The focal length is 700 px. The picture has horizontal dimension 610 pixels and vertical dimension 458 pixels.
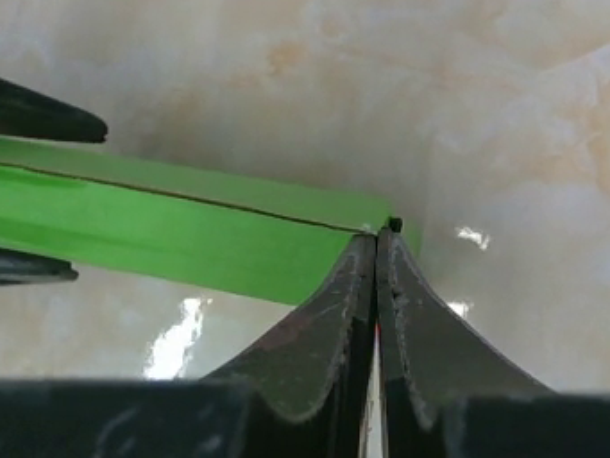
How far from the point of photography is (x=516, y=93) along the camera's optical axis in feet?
0.759

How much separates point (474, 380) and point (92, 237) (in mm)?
124

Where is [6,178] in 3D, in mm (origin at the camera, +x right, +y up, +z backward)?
(-74, 13, -184)

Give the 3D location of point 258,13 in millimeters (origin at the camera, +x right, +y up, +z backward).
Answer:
(-18, 84, -269)

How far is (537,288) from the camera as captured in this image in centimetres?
22.5

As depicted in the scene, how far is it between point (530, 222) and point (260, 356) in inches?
6.39

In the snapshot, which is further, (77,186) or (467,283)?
(467,283)

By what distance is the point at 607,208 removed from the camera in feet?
0.715

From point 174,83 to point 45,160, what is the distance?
0.104 meters

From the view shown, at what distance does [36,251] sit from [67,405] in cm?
15.8

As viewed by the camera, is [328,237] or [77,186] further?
[77,186]

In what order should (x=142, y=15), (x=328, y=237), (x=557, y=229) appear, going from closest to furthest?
1. (x=328, y=237)
2. (x=557, y=229)
3. (x=142, y=15)

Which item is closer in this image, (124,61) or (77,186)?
(77,186)

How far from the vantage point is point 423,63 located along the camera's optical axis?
244 mm

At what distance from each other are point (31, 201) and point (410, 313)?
0.387 feet

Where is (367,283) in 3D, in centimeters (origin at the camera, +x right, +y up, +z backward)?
(1.0, -0.9, -11.5)

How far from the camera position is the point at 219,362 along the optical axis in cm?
26.4

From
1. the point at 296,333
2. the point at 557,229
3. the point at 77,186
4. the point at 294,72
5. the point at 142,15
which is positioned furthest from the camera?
the point at 142,15

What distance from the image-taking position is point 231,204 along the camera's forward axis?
0.544 ft

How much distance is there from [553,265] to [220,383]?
0.675ft

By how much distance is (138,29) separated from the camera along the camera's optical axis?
0.945 ft

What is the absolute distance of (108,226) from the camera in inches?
6.93

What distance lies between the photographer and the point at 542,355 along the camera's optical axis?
223 mm
